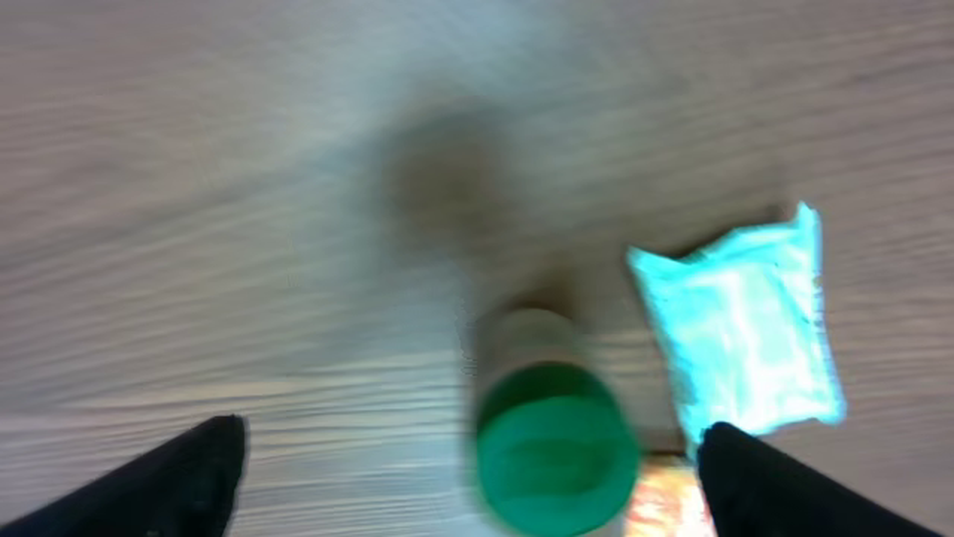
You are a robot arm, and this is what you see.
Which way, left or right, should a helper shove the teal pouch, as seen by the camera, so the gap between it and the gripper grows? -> right
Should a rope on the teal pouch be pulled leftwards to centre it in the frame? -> yes
